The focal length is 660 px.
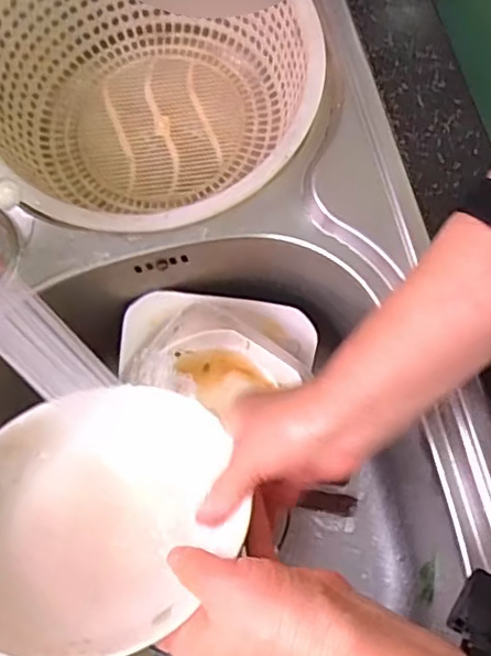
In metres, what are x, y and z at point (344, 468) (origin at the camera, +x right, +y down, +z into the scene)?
(0.056, 0.079, 0.370)

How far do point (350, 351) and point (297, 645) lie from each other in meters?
0.147

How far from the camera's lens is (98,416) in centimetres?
46.5

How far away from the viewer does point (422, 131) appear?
1.567ft

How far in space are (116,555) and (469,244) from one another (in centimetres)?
28.2

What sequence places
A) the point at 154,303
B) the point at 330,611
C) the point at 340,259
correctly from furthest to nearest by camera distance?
the point at 154,303 → the point at 340,259 → the point at 330,611

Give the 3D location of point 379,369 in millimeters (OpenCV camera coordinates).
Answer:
(71, 22, 345)

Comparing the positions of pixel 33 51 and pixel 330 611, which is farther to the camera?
pixel 33 51

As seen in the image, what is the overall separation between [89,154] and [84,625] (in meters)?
0.398

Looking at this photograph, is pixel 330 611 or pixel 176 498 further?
pixel 176 498

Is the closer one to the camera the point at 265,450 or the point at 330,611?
the point at 330,611

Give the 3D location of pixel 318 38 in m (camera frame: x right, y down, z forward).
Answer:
(0.057, -0.227, 0.511)

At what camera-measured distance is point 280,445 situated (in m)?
0.369

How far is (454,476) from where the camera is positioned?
1.361 ft

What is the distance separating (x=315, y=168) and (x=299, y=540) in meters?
0.320

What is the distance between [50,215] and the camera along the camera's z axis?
49.1cm

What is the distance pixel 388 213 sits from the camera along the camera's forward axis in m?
0.457

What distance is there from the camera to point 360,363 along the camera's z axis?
34.9 cm

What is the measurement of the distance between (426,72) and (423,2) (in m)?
0.068

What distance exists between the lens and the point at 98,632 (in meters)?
0.371

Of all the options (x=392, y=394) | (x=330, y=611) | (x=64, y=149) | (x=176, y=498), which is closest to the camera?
(x=330, y=611)

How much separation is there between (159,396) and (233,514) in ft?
0.343

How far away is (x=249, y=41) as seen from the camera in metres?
0.613
